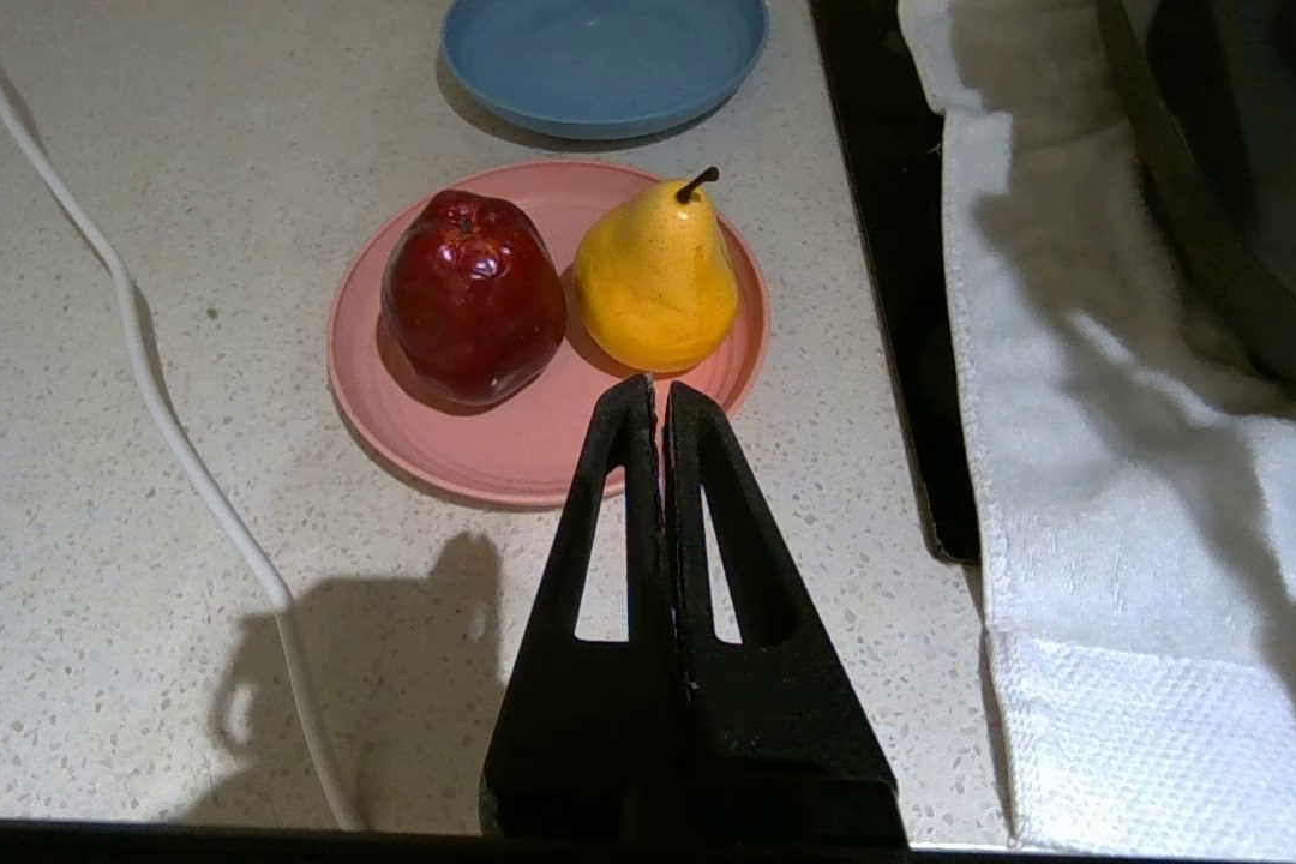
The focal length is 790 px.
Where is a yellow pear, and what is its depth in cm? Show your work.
Position in the image: (659, 276)
Edge pixels: (575, 292), (733, 264)
Size in the image = sqrt((733 - 575)^2 + (292 - 264)^2) = 160 px
Actual size ≈ 6.8 cm
Depth = focal length * actual size / size in the image = 790 * 6.8 / 160 = 33.6 cm
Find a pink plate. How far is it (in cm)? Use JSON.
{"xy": [511, 445], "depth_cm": 35.2}
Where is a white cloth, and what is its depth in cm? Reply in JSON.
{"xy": [1099, 480], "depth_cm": 31.8}
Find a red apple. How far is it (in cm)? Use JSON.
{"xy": [472, 294], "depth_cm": 30.2}
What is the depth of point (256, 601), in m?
0.325
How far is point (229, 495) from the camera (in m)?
0.355
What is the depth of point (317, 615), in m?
0.321
